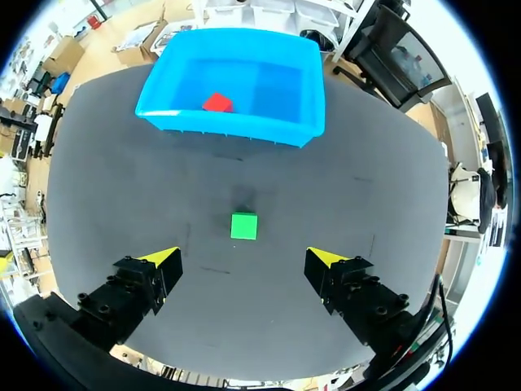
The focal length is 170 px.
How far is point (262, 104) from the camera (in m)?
0.233
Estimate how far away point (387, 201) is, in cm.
23.0
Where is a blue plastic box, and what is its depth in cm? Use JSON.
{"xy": [232, 129], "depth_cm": 20.4}
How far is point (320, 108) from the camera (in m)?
0.162
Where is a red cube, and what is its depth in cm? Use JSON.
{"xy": [217, 103], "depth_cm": 20.3}
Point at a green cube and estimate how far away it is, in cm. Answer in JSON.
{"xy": [245, 226], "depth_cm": 19.7}
